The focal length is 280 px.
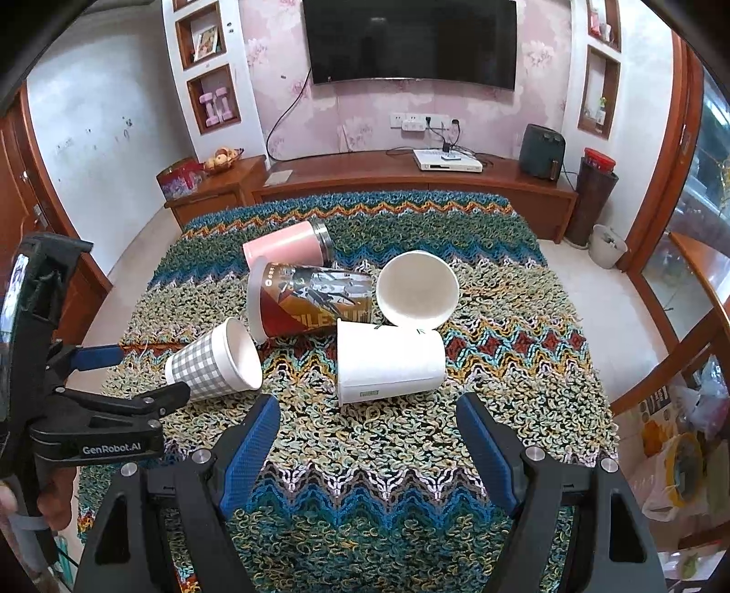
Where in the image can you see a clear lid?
(256, 301)

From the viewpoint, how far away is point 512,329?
0.279m

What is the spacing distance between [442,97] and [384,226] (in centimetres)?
134.1

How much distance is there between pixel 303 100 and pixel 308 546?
1720mm

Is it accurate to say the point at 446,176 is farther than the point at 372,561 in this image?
Yes

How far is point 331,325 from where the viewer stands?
26.1 cm

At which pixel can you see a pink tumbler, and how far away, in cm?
(285, 249), 30.8 cm

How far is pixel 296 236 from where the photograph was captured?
12.33 inches

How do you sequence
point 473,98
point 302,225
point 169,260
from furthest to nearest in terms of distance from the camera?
point 473,98 > point 169,260 > point 302,225

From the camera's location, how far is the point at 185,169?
3.289 feet

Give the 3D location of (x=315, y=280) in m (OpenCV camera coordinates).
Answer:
(-0.049, -0.037, 0.251)

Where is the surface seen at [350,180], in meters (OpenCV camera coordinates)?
(-0.087, -0.650, 1.181)

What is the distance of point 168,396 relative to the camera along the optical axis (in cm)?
14.4

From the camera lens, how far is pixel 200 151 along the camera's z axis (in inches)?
47.76

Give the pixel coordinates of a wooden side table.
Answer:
(701, 261)

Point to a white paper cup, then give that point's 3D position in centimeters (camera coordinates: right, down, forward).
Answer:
[388, 363], at (1.4, 3.1, 20.7)

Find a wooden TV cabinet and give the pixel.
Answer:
(411, 183)

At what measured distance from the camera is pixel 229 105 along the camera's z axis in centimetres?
106.2

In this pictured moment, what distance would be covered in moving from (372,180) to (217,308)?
3.527 ft

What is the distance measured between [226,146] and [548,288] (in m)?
1.689

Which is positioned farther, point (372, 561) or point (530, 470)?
point (372, 561)

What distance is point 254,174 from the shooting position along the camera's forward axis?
1199 millimetres
